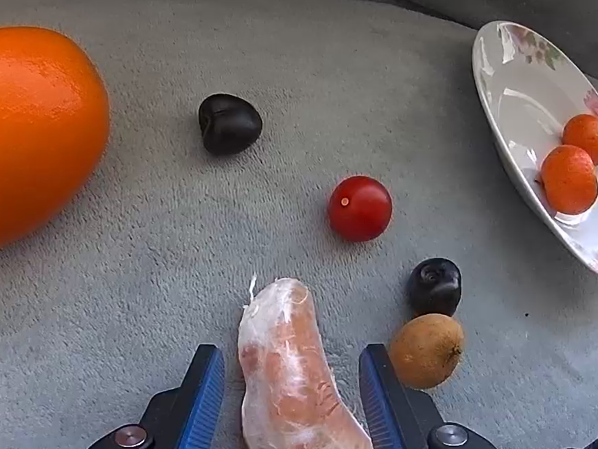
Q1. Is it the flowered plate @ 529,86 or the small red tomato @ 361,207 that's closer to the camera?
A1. The small red tomato.

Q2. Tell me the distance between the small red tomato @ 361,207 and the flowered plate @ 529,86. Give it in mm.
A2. About 191 mm.

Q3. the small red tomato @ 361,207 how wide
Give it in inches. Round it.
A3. About 1 in.

